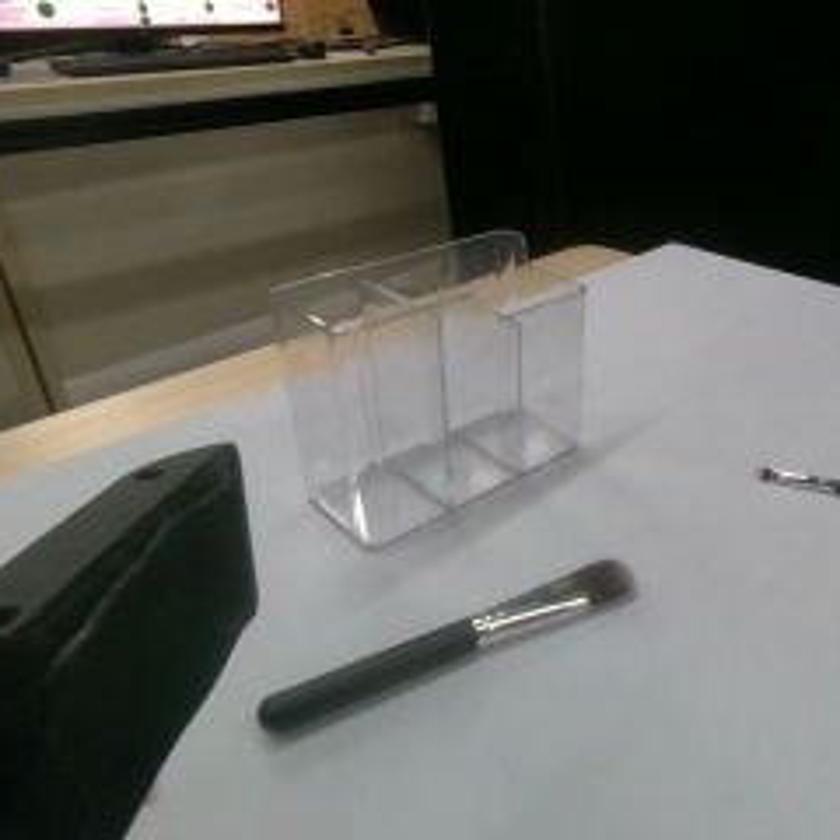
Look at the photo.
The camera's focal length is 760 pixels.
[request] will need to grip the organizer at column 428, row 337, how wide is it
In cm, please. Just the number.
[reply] 13.1
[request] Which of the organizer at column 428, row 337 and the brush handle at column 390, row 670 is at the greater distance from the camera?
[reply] organizer
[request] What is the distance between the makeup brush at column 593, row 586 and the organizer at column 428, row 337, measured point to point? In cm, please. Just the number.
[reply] 11.4
